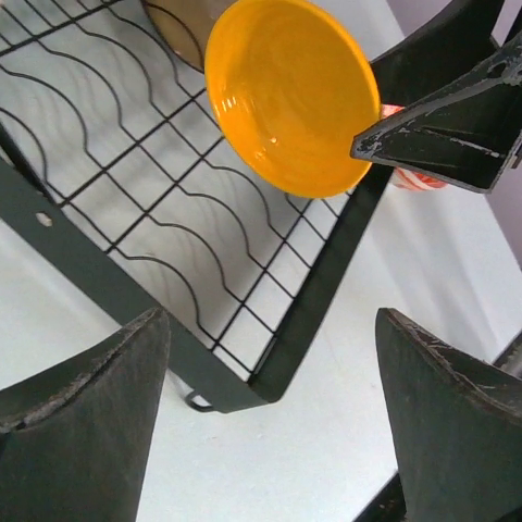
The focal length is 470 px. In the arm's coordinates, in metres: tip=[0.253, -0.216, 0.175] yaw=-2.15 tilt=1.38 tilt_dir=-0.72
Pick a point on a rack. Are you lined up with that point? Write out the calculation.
Rack: at (160, 220)
Where the gripper would land if it went straight down: (100, 395)
Gap right in the image ≈ 0.014 m
Gap up in the image ≈ 0.112 m
Image right, in the arm's axes = (cos(yaw), sin(yaw)) = (cos(-2.15), sin(-2.15)) = (-0.547, -0.837)
Image up, in the arm's axes = (-sin(yaw), cos(yaw)) = (0.837, -0.547)
Move = gap right · image right + gap up · image up = 0.014 · (-0.547, -0.837) + 0.112 · (0.837, -0.547) = (0.086, -0.073) m
Goal = tip + move = (0.253, -0.216) + (0.086, -0.073) = (0.339, -0.289) m
Length of the move = √(0.086² + (-0.073)²) = 0.113 m
Lined up (within 0.02 m)? 0.113 ≥ 0.02, so no
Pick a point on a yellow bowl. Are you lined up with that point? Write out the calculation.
Yellow bowl: at (291, 84)
Where the gripper would land if it went straight down: (100, 395)
Gap right in the image ≈ 0.041 m
Gap up in the image ≈ 0.160 m
Image right, in the arm's axes = (cos(yaw), sin(yaw)) = (cos(-2.15), sin(-2.15)) = (-0.547, -0.837)
Image up, in the arm's axes = (-sin(yaw), cos(yaw)) = (0.837, -0.547)
Move = gap right · image right + gap up · image up = 0.041 · (-0.547, -0.837) + 0.160 · (0.837, -0.547) = (0.111, -0.122) m
Goal = tip + move = (0.253, -0.216) + (0.111, -0.122) = (0.364, -0.338) m
Length of the move = √(0.111² + (-0.122)²) = 0.165 m
Lined up (within 0.02 m)? 0.165 ≥ 0.02, so no
